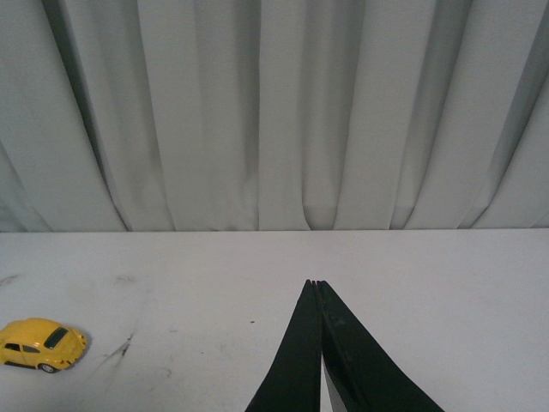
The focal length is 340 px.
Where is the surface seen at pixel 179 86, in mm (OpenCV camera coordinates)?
(-121, -157, 432)

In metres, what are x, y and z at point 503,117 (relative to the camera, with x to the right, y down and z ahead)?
(0.306, -0.124, 0.452)

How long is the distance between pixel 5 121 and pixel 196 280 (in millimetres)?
340

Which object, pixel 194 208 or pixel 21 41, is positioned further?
pixel 194 208

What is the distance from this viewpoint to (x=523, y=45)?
0.403 metres

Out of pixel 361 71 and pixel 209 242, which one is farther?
pixel 209 242

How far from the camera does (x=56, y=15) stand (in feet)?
1.356

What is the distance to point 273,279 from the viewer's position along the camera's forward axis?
0.495 metres

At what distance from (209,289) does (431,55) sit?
42.7 centimetres

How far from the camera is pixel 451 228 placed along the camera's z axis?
0.595m

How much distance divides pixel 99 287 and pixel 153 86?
0.289m

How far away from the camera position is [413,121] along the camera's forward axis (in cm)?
47.6

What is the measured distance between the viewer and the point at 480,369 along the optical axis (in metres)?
0.367

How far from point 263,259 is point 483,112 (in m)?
0.369

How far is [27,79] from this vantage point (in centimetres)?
43.2

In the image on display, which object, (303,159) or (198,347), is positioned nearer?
(198,347)

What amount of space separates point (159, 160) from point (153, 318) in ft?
0.747

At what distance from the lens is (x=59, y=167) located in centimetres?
51.0

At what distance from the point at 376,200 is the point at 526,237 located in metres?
0.278

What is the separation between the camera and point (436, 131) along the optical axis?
0.490 m

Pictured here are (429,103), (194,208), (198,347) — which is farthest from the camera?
(194,208)

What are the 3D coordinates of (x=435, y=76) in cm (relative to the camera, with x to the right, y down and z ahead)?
(21.3, -17.7, 45.0)

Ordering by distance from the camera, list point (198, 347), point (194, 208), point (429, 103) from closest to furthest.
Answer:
point (198, 347) → point (429, 103) → point (194, 208)
